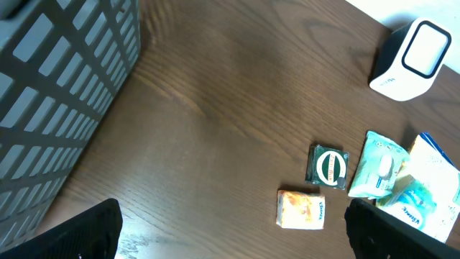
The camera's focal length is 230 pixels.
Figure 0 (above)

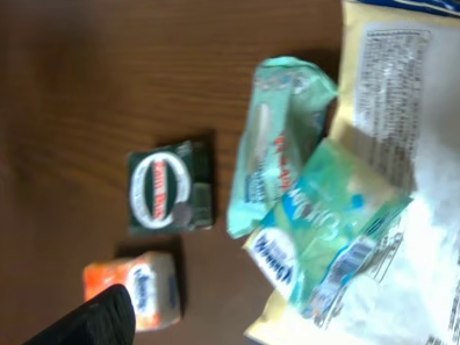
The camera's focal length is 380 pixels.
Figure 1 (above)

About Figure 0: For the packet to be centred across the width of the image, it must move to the left.
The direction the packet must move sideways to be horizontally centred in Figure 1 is left.
